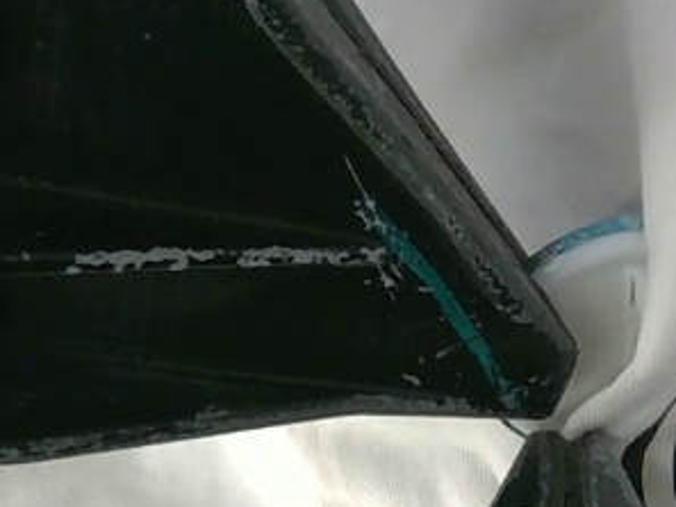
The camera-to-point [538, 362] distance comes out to 0.129 metres.
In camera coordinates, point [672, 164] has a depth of 0.135 metres.
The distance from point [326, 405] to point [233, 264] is 0.022 metres.
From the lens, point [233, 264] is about 0.117 metres away.
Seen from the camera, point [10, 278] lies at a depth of 0.109 metres.
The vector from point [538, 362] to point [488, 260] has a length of 0.017 metres.
